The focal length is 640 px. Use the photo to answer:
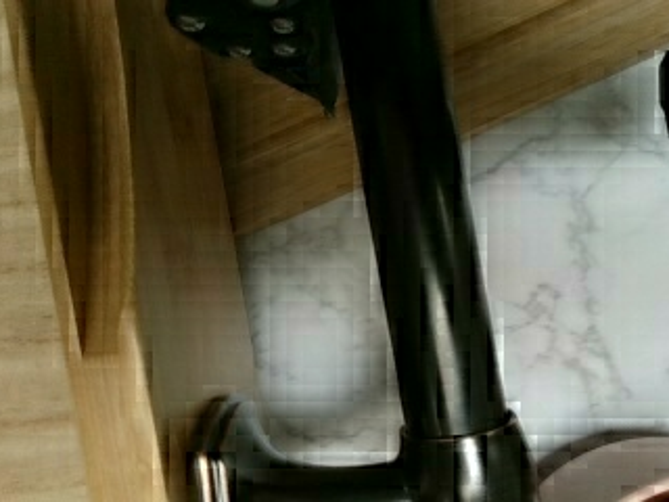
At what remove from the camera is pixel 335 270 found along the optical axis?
0.705 feet

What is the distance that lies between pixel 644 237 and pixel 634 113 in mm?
41

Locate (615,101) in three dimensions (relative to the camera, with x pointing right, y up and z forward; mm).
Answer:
(94, 50, 211)

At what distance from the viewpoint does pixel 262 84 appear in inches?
8.05

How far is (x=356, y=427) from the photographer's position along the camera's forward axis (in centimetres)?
21.5

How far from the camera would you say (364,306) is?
215 millimetres

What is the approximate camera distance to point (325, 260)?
0.215m

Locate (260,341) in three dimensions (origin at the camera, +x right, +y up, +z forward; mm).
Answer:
(-25, -30, 216)

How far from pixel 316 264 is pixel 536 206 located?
7.6cm

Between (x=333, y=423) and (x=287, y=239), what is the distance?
0.063m

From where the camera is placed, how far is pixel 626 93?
0.691 ft

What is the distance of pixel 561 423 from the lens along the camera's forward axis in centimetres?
21.2

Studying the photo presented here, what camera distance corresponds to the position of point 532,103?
0.674ft

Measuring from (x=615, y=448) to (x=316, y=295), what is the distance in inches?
4.24

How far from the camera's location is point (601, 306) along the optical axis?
0.695 feet

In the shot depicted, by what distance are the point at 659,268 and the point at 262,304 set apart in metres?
0.133

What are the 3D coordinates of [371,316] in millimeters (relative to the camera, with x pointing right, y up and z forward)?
(12, -22, 215)
